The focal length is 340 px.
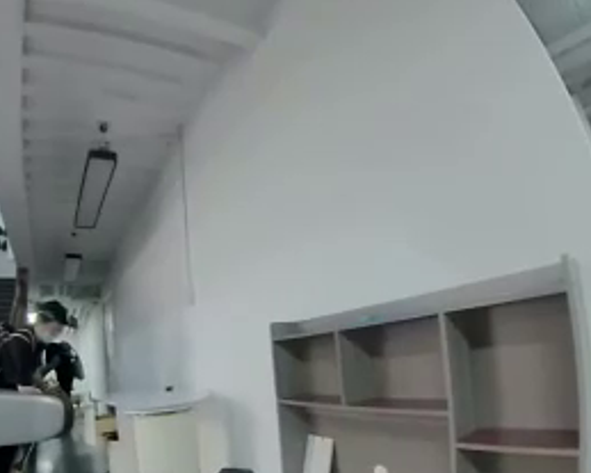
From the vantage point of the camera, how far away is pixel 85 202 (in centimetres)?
246.5

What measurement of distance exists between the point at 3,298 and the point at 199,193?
4738mm

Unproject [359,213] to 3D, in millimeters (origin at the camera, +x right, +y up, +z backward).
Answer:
(199, 73, -1103)

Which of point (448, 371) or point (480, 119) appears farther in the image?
point (480, 119)

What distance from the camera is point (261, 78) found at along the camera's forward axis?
167.3 centimetres

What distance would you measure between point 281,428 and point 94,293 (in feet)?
17.05

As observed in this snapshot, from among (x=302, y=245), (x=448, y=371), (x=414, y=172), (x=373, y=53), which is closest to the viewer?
(x=448, y=371)

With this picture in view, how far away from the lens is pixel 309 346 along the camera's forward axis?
1.17 meters

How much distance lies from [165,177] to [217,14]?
1478 mm

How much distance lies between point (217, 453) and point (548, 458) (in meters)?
1.63

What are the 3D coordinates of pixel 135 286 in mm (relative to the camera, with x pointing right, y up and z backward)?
(-1604, -466, -3219)

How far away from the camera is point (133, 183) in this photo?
3.02 m

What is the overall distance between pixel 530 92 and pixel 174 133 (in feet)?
7.75

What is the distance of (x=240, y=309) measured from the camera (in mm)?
1600

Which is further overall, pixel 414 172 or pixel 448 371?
pixel 414 172

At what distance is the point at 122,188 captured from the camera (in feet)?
9.98

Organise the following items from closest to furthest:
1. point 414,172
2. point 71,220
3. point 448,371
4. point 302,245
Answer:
point 448,371, point 414,172, point 302,245, point 71,220

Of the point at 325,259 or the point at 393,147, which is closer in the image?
the point at 393,147

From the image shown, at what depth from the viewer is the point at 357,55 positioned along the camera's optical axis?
1.18 metres

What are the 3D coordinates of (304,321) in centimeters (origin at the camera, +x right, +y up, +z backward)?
(3.7, -30.4, -123.4)

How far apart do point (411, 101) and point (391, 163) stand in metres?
0.18

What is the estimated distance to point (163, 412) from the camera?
1300 millimetres

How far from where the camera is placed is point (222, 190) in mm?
1863
